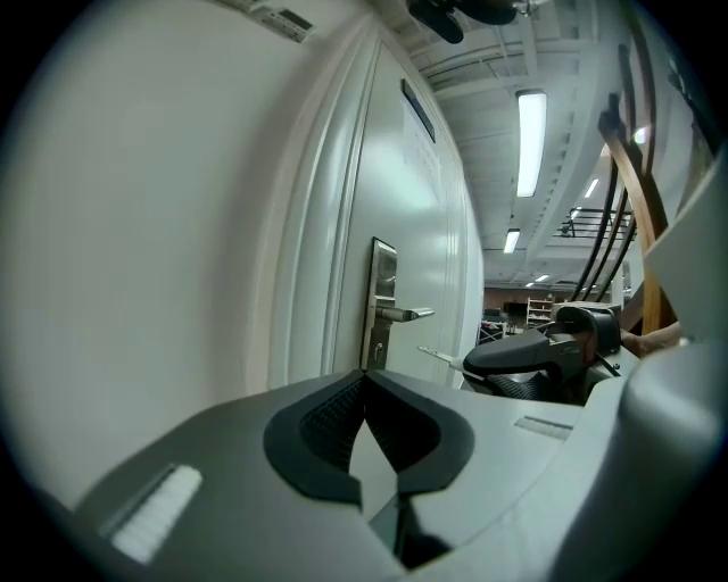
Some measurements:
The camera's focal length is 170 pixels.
the handle near (404, 314) z-depth: 27.7 cm
farther-by the point at (523, 318) vs the point at (307, 155): 331.8 cm
the point at (300, 260) depth estimate: 17.4 cm
